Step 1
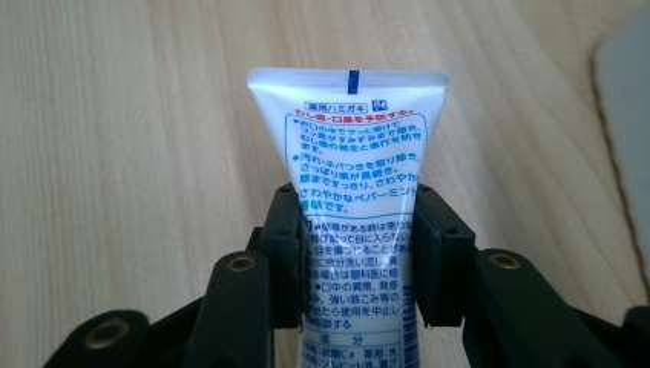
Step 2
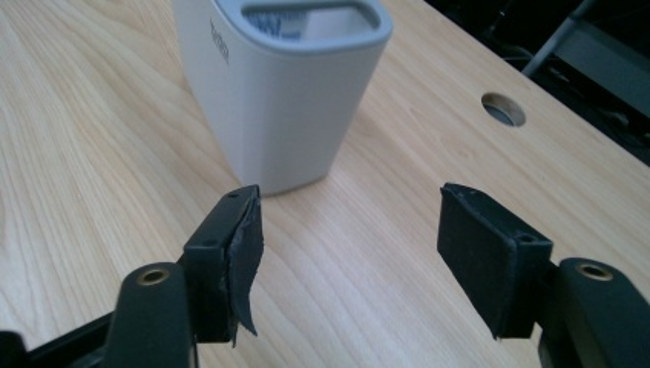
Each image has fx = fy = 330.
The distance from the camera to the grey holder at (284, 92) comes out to 0.148 m.
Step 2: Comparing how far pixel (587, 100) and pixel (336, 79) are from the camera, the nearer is pixel (336, 79).
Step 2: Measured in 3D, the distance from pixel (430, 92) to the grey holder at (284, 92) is 0.220 m.
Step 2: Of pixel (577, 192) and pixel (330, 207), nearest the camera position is pixel (330, 207).
